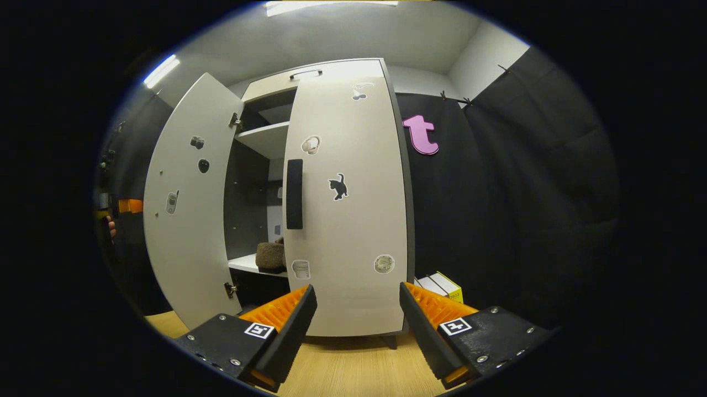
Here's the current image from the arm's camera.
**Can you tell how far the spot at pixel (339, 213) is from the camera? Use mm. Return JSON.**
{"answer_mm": 351}

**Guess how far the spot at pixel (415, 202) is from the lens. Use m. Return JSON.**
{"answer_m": 0.825}

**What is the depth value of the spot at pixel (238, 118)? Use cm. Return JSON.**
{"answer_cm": 45.4}

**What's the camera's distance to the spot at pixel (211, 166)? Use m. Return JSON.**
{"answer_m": 0.363}

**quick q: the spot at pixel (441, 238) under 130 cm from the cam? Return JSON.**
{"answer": true}

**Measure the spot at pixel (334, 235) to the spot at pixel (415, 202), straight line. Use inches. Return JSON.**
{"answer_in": 23.3}

